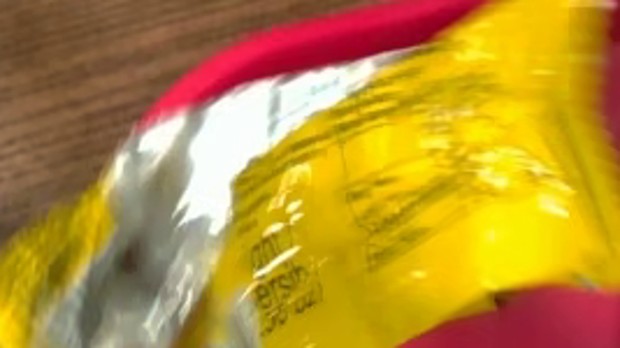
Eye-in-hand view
The distance between the lens and the yellow wrapper near <388, 209> is 0.122m.
The distance between the lens and point <525, 172> is 0.125m.
The distance between the lens and point <572, 346> is 0.150m.
The distance between the lens and point <117, 119> is 0.154m.
